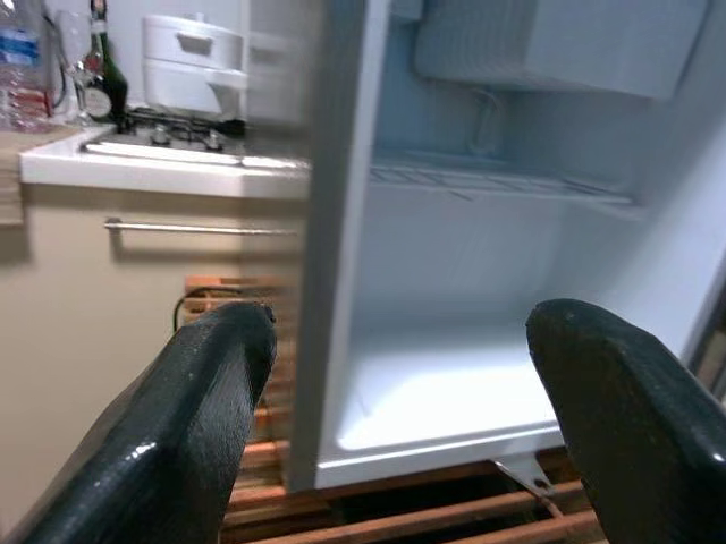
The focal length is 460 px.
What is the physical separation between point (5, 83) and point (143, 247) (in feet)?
1.101

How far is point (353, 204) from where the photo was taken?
0.269 m

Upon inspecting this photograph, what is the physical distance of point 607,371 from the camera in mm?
72

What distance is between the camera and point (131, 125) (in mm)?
822

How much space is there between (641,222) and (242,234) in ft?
1.677

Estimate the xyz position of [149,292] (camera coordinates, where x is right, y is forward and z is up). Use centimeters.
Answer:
(-32.5, 67.9, -2.9)

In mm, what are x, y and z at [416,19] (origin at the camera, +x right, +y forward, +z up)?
(56, 542, 299)

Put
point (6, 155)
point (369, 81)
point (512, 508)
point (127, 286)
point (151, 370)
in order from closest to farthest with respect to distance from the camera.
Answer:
point (151, 370)
point (369, 81)
point (512, 508)
point (6, 155)
point (127, 286)

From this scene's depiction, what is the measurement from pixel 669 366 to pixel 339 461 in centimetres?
31.7

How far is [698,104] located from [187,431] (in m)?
0.524

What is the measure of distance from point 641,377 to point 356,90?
0.705 ft

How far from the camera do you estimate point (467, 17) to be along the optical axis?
1.504ft

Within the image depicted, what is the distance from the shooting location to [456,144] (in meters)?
0.645

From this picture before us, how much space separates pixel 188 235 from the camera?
668 mm

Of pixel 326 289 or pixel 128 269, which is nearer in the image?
pixel 326 289

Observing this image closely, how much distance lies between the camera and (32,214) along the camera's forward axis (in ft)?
1.958

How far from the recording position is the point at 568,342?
0.086m

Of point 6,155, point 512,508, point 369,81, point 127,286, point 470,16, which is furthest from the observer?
point 127,286

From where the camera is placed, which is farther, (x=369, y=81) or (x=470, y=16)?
(x=470, y=16)

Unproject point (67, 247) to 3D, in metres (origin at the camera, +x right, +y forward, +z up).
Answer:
(-0.412, 0.624, 0.035)

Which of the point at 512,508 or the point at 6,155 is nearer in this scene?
the point at 512,508

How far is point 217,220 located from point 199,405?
64.7 cm

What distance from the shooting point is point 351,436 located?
1.193 ft
